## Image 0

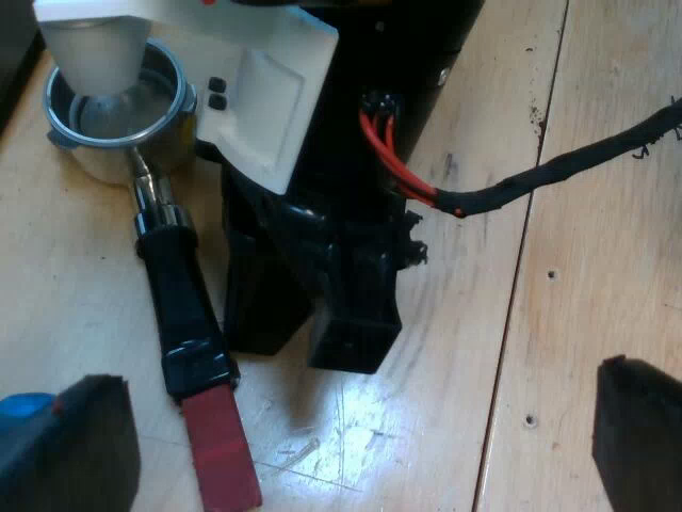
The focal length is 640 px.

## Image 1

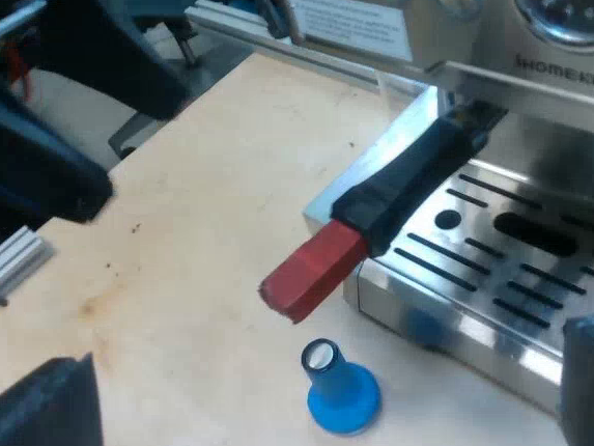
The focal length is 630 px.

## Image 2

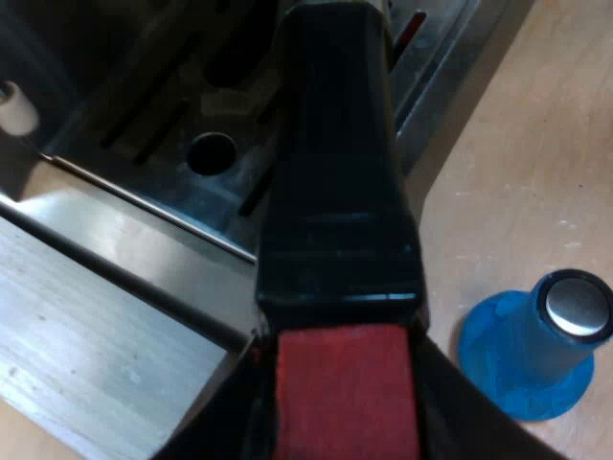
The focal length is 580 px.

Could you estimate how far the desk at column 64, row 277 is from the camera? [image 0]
~28.5 centimetres

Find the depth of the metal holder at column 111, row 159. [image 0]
~27.3 centimetres

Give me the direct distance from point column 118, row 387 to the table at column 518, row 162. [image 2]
~19.8 centimetres

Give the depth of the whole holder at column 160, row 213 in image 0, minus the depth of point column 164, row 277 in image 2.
7.1 centimetres

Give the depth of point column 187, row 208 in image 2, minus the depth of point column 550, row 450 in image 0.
-7.2 centimetres

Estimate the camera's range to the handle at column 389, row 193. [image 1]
~28.8 centimetres

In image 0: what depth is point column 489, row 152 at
~32.8 centimetres

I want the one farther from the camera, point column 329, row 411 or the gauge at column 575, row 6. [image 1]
point column 329, row 411

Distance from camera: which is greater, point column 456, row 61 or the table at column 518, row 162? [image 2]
the table at column 518, row 162

